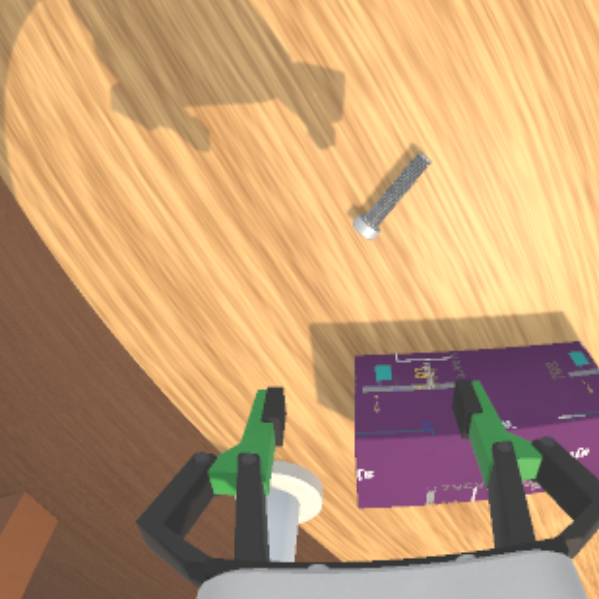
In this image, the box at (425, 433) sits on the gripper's right.
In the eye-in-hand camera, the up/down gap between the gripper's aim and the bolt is 4 cm up.
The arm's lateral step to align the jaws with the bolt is 2 cm right.
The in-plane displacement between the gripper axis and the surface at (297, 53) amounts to 4 cm left and 13 cm up.
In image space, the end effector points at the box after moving down.
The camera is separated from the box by 29 cm.
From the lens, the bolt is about 30 cm away.
